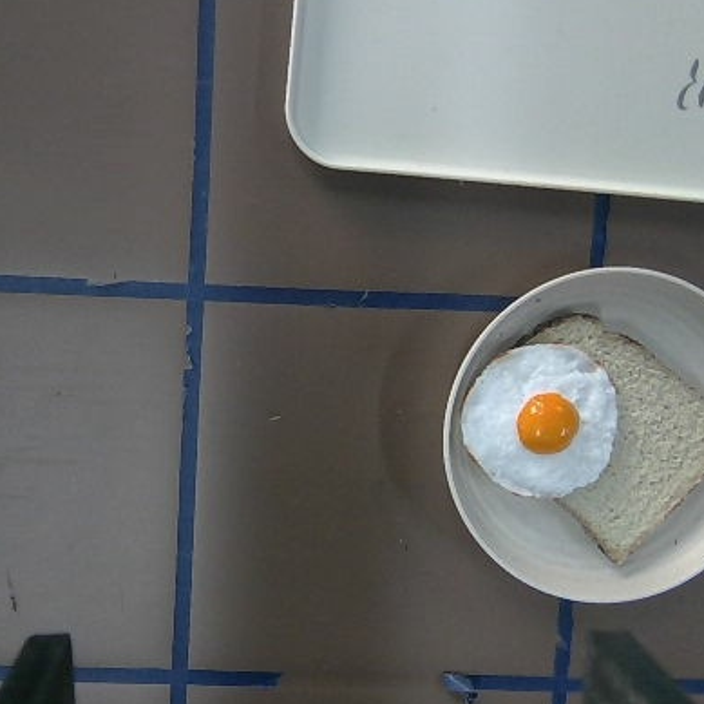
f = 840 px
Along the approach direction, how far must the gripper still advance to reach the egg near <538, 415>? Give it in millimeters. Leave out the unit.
320

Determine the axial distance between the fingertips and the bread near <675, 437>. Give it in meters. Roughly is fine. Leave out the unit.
0.34

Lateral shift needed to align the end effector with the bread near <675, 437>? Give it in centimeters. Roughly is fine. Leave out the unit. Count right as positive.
24

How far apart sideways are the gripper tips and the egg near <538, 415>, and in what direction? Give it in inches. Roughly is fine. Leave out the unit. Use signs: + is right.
6

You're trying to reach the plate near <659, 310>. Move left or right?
right

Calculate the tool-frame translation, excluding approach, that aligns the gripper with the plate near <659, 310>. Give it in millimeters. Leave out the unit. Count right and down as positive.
227, -47

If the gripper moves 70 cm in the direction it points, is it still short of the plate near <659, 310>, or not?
No.

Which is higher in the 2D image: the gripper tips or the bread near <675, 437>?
The bread near <675, 437>.

